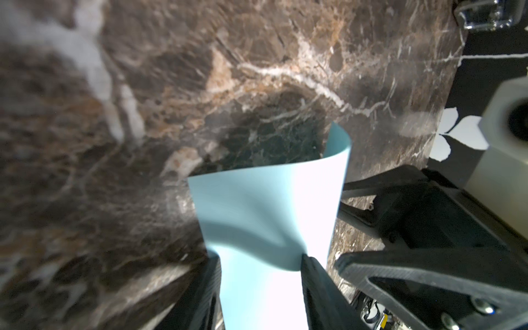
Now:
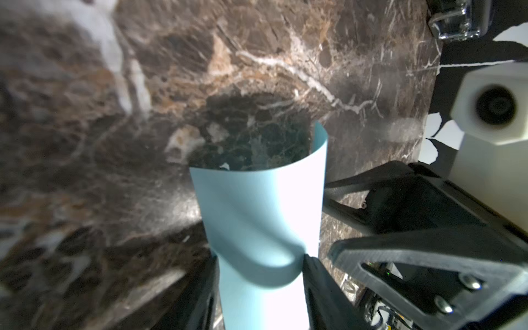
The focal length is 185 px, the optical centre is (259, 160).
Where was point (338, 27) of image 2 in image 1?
[352, 26]
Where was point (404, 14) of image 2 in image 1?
[428, 4]
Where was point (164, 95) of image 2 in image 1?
[158, 118]
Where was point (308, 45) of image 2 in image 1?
[318, 49]
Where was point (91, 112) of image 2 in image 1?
[80, 144]
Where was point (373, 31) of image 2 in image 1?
[391, 27]
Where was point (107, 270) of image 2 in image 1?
[105, 293]
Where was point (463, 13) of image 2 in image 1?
[494, 2]
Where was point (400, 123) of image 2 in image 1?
[413, 122]
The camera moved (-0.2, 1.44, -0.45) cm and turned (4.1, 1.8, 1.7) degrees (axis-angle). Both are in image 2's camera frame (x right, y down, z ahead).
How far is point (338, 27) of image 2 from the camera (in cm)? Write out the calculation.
Match in image 1: (352, 26)
Lens distortion: small, but non-square pixels can throw off triangulation
Estimated depth ≈ 13.2 cm
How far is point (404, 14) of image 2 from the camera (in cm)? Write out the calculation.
Match in image 1: (428, 4)
Lens distortion: small, but non-square pixels can throw off triangulation
Estimated depth ≈ 21.8 cm
